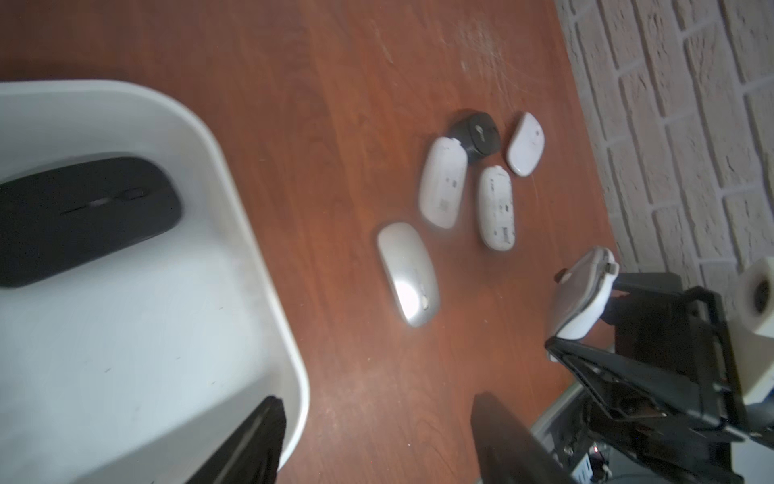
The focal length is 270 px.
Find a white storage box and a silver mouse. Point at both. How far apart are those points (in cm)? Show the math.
White storage box: pixel (149, 343), depth ≈ 19.5 cm
Silver mouse: pixel (406, 263), depth ≈ 29.6 cm
Gap in the image plane ≈ 20.2 cm
Depth gap = 29.6 − 19.5 = 10.1 cm
Straight-line distance = √(gap in the image plane² + depth gap²) = √(20.2² + 10.1²) = 22.6 cm
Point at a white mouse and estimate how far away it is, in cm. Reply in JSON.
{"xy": [528, 143], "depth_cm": 43.2}
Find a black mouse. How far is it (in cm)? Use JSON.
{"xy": [82, 210], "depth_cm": 17.2}
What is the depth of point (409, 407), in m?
0.301
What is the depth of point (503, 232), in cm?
37.3
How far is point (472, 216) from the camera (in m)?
0.384
